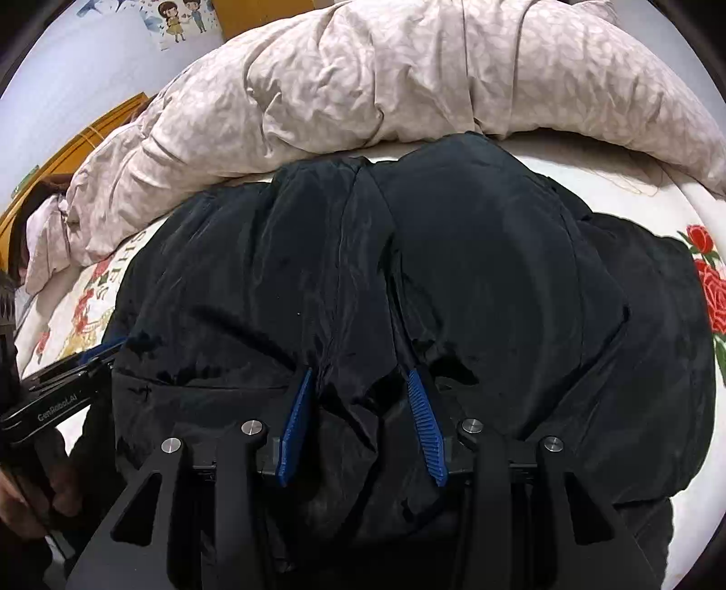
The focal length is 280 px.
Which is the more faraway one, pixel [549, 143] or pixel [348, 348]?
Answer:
Pixel [549, 143]
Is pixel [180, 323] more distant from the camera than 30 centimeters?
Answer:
No
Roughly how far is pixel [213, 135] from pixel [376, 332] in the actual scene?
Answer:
41.6 centimeters
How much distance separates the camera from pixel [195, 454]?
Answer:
6.2 centimeters
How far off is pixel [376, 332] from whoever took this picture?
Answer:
11.2 centimeters
